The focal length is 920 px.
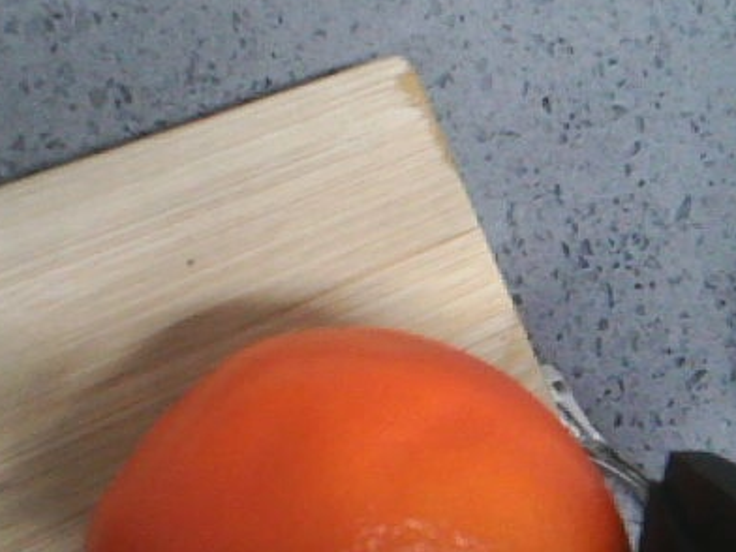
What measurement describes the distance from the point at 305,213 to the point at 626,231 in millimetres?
75

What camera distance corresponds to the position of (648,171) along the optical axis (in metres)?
0.199

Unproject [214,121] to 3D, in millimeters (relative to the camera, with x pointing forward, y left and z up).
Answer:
(153, 26, 26)

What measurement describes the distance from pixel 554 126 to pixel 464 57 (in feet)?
0.077

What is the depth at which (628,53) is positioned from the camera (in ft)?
0.660

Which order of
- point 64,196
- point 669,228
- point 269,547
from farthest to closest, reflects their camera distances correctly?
point 669,228
point 64,196
point 269,547

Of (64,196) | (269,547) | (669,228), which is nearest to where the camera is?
(269,547)

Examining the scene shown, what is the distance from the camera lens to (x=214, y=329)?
149 mm

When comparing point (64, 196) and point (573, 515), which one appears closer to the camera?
point (573, 515)

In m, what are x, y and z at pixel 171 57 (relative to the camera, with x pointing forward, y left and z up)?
(0.168, 0.036, 0.040)

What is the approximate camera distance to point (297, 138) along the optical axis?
15.8 cm

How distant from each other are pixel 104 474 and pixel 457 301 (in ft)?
0.218

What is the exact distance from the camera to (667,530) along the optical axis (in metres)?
0.096

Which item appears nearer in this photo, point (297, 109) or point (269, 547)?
point (269, 547)

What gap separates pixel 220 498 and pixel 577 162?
0.122 meters

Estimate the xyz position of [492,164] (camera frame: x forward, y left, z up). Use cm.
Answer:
(18.8, -2.5, 2.2)

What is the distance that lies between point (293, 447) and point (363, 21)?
107 millimetres

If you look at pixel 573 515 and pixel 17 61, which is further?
pixel 17 61

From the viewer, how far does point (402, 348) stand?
11.6 cm

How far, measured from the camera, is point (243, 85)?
172mm

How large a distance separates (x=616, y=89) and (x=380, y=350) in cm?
11.0

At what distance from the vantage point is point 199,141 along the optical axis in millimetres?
152

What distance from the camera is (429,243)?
0.163 metres
